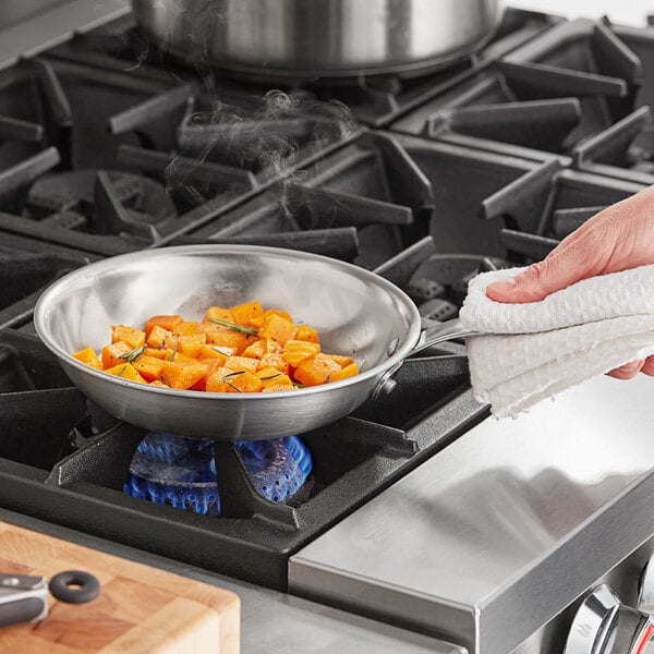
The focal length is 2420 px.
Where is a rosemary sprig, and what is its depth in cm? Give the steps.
Location: (235, 327)
Opposite edges: (208, 318), (257, 334)
Size in pixels = sqrt((257 - 208)^2 + (334 - 318)^2) = 52 px
Physical size ≈ 3.0 cm
Depth = focal length * physical size / size in pixels = 2420 * 3.0 / 52 = 139.6 cm
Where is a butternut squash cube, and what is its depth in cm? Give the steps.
Location: (182, 373)
Opposite edges: (160, 375), (206, 370)
Size in pixels = sqrt((206 - 160)^2 + (375 - 370)^2) = 46 px
Physical size ≈ 2.6 cm
Depth = focal length * physical size / size in pixels = 2420 * 2.6 / 46 = 136.8 cm
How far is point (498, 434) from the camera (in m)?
1.374
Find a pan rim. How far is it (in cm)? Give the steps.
Location: (222, 250)
Opposite edges: (33, 315), (419, 325)
Size in pixels = sqrt((419 - 33)^2 + (325 - 315)^2) = 386 px
Physical size ≈ 22.0 cm
Depth = focal length * physical size / size in pixels = 2420 * 22.0 / 386 = 137.9 cm
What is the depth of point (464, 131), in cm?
181.7
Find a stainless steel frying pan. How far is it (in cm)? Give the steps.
Location: (233, 281)
Opposite edges: (37, 327), (465, 334)
Size in pixels = sqrt((465 - 37)^2 + (334 - 327)^2) = 428 px
Physical size ≈ 25.2 cm
Depth = focal length * physical size / size in pixels = 2420 * 25.2 / 428 = 142.5 cm
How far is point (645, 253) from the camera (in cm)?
135.5
